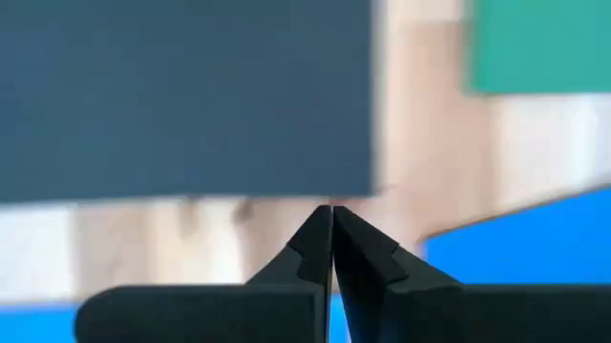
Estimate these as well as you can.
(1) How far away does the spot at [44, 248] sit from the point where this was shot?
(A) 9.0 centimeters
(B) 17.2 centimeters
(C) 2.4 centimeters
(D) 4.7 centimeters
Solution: (B) 17.2 centimeters
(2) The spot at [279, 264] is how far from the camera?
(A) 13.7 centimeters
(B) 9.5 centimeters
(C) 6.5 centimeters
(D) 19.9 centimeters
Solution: (C) 6.5 centimeters
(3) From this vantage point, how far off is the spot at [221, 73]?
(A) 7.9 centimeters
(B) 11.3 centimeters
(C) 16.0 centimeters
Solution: (C) 16.0 centimeters
